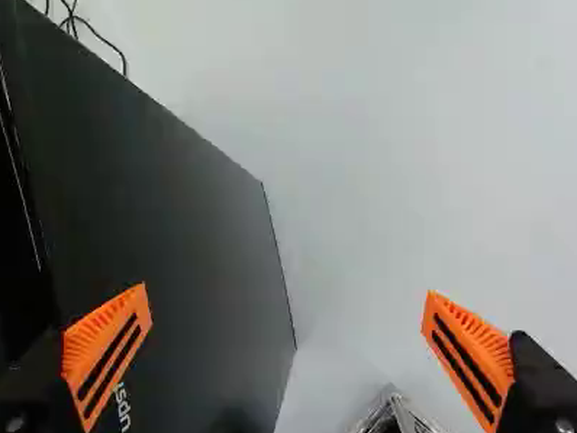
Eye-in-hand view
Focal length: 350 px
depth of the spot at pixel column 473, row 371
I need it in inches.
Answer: 5.2 in.
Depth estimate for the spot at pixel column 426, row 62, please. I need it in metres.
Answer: 0.931 m.
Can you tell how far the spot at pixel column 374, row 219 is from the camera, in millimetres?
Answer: 921 mm.
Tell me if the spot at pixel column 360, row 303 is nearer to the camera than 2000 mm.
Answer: Yes.
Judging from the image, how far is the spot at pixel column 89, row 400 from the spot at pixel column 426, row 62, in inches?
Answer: 40.8 in.
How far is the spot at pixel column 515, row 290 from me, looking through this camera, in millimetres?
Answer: 869 mm.
